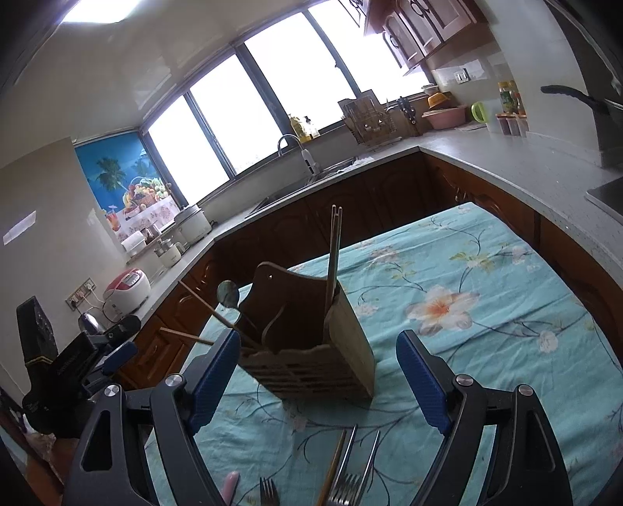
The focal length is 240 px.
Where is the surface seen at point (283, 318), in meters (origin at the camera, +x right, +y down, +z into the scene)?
(-0.034, 0.054, 0.245)

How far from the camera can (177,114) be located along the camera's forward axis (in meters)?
1.56

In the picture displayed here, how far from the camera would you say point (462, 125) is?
1.00 meters

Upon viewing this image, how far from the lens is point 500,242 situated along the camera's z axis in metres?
0.31

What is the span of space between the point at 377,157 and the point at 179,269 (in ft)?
4.10

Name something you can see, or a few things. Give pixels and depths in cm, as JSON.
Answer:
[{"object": "chopstick", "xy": [332, 467], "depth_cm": 18.1}, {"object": "table", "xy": [486, 273], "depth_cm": 28.9}, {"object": "wooden utensil holder", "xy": [311, 350], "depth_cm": 20.5}, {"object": "spoon", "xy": [227, 294], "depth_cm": 26.9}]

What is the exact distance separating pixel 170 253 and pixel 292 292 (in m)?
1.53

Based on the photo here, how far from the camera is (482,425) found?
48 millimetres

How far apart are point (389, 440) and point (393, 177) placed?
1151mm

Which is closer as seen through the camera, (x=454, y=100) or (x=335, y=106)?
(x=454, y=100)

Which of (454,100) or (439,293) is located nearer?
(439,293)

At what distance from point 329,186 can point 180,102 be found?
1.67m

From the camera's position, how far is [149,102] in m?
1.37

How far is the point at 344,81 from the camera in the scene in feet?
4.42

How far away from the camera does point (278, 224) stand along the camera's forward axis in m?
1.34

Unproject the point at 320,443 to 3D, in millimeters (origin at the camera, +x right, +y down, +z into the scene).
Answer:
(4, 198, 215)

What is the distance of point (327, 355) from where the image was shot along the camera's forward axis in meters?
0.20

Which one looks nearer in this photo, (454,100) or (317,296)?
(317,296)
